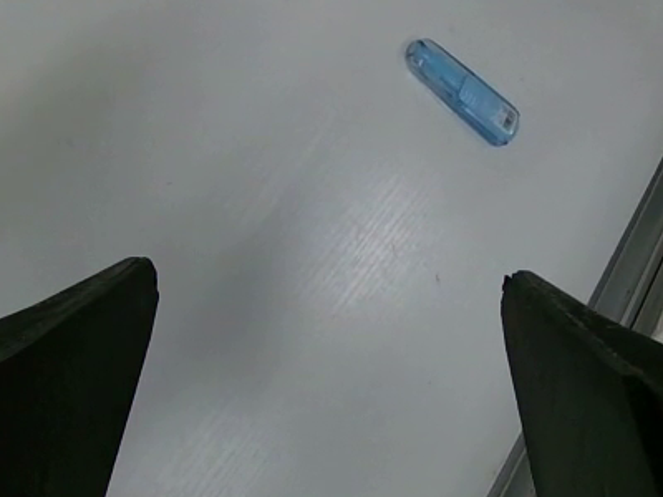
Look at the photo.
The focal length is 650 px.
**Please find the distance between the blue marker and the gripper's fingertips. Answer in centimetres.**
About 25.5 cm

